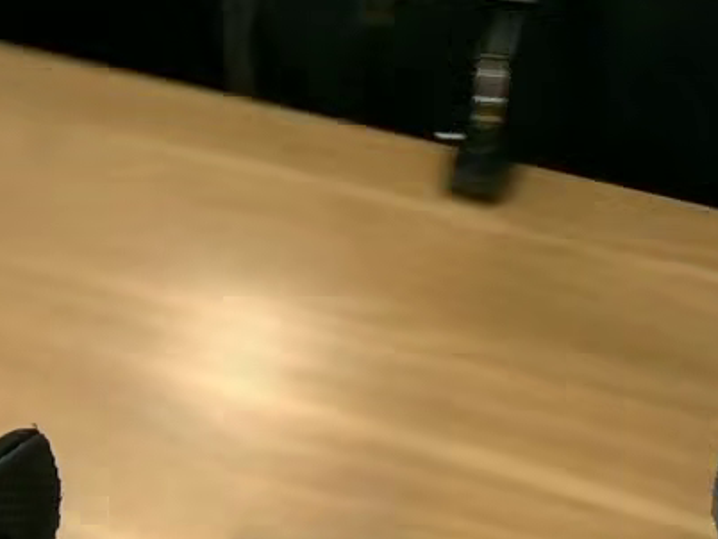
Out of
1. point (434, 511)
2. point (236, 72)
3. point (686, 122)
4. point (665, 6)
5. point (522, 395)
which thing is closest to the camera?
point (434, 511)

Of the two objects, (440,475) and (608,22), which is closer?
(440,475)

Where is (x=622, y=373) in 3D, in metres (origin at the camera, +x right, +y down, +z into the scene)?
(0.176, 0.069, 0.462)

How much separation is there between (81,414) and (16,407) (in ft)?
0.15

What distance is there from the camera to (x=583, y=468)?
1.432 ft

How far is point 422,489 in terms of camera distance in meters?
0.44

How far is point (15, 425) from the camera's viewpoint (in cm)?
48.0

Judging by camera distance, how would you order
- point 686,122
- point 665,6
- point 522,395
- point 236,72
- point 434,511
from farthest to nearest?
point 236,72 > point 686,122 > point 665,6 > point 522,395 > point 434,511

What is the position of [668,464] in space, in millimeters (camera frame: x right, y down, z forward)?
(193, 121, 433)

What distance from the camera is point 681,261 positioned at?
496 millimetres

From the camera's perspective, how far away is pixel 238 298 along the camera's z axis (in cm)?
51.1

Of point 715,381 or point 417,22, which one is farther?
point 417,22

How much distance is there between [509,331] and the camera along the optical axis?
482mm

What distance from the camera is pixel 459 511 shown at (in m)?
0.43

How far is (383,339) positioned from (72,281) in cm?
23.9

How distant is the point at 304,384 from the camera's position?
47.6 centimetres

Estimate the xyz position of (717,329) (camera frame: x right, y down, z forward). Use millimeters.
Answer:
(246, 41, 470)

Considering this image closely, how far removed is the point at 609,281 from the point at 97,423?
36.7cm

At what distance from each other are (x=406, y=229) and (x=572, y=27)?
0.23 m

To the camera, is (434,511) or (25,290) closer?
(434,511)

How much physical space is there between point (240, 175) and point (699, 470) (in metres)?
0.39

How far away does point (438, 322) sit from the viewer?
49.0 cm

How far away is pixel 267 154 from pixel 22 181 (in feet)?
0.67
